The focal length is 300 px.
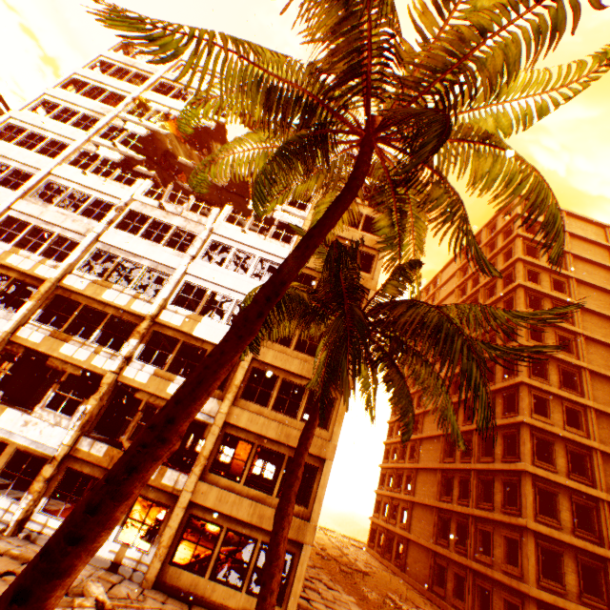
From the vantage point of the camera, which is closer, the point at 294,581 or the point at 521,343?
the point at 294,581

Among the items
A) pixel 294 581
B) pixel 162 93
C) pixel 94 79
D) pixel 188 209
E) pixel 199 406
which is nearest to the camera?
pixel 199 406

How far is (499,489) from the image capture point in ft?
69.1

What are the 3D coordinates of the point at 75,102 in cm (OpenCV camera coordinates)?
(-1548, -1368, 2059)

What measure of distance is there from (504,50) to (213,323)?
13862mm

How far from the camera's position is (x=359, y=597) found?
17.8 m

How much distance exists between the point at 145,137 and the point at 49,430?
19.2 meters

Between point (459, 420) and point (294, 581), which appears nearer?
point (294, 581)

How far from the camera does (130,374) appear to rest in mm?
13281

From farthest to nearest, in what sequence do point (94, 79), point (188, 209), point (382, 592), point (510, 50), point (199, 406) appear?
point (94, 79) → point (382, 592) → point (188, 209) → point (510, 50) → point (199, 406)

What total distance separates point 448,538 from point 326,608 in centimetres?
1491

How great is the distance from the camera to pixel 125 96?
71.8 feet

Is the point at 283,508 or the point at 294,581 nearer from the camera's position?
the point at 283,508

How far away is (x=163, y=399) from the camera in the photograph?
43.1ft

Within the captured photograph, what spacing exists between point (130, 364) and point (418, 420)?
32.5 meters

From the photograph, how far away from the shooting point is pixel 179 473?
11.9 m

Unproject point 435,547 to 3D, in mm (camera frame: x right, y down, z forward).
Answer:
(10557, 19684, 24750)

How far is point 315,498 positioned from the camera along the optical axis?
1230cm

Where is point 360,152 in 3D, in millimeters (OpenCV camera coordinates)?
(985, -2702, 5387)

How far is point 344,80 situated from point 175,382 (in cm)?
1289

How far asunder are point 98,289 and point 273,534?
14953 mm

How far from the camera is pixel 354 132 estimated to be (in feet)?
18.0

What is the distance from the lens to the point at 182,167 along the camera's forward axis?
2141 cm
